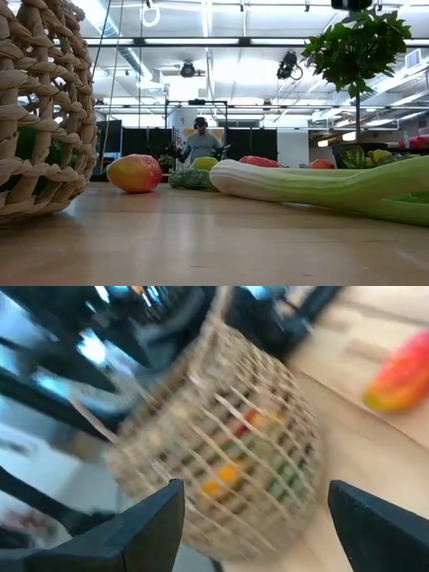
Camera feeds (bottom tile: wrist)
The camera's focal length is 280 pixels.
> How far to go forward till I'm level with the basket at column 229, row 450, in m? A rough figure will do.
~0.20 m
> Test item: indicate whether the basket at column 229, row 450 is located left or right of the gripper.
Left
